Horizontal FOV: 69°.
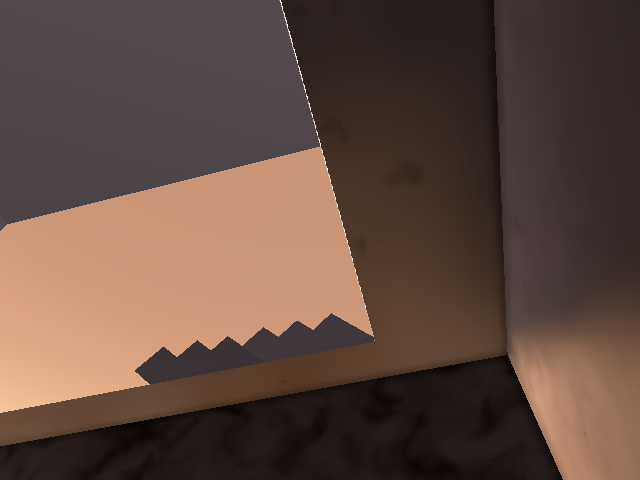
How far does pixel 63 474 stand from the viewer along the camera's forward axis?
1.036 feet

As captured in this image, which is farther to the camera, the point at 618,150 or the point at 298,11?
the point at 298,11

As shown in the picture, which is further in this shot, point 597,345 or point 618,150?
point 597,345

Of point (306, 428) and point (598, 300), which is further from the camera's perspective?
point (306, 428)

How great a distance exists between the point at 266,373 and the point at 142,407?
0.095 metres

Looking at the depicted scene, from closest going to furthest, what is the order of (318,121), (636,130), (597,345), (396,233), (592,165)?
(636,130) < (592,165) < (597,345) < (318,121) < (396,233)

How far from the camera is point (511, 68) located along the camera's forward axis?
7.06 inches

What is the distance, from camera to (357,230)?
24.4cm

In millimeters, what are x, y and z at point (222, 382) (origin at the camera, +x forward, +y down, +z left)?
(313, 95, 65)

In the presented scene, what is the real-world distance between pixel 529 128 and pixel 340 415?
0.207m

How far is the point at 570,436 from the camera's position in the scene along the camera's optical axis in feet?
0.683

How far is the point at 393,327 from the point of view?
0.286 metres

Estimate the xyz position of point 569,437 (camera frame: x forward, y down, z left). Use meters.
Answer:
(0.210, 0.088, -0.112)

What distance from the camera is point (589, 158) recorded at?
0.133 metres

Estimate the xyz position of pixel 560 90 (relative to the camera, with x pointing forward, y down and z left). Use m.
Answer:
(0.142, -0.045, -0.073)

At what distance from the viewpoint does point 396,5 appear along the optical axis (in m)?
0.183

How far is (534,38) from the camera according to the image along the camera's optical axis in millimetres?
152

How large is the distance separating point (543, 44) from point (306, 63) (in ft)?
0.297

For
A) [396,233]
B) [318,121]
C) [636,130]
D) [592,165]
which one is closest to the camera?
[636,130]

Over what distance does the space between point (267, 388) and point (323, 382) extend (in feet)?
0.125

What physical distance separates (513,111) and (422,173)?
5.1 centimetres

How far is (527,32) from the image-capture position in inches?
6.17

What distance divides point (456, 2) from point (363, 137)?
0.065 m
